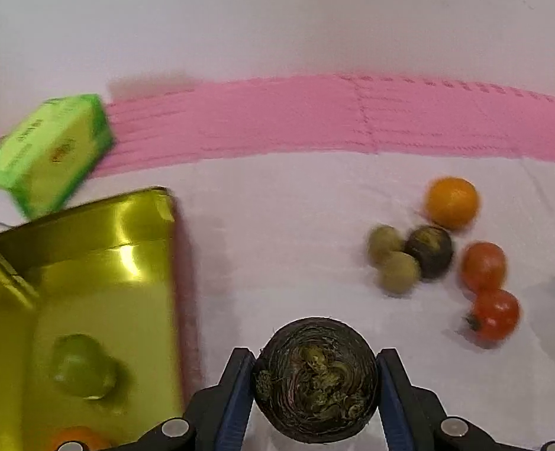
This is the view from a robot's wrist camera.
closest to cam between the surface at column 74, row 444 and the dark round fruit at column 316, row 379?
Answer:
surface at column 74, row 444
closest to cam between the open gold tin at column 22, row 277 and the green fruit at column 81, row 373?
Answer:
green fruit
closest to cam between the surface at column 301, row 235 and the surface at column 443, row 265?
Answer:
surface at column 443, row 265
closest to cam between the surface at column 71, row 68 and the surface at column 518, row 270?
Answer:
surface at column 518, row 270
Work out how far the surface at column 222, row 154 is from the camera's viewpoint. [meters] No need to be exact. Just the number.
Answer:
0.31
Along the viewing direction, how far away is the surface at column 194, row 137, in meters? No need to be exact. Just the number.
Answer:
0.34
